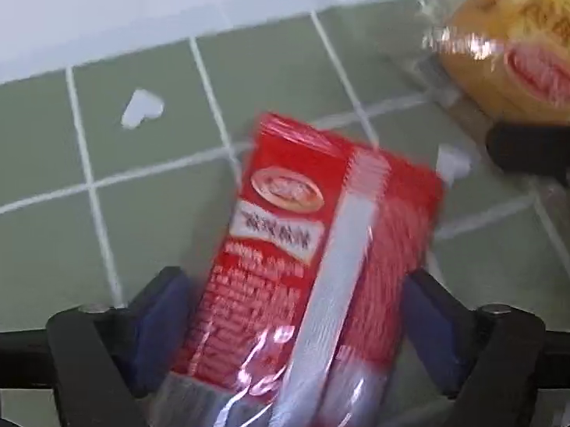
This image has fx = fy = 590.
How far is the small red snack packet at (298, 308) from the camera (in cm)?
15.6
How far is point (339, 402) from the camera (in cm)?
13.8
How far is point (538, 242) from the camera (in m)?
0.186
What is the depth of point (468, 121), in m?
0.207
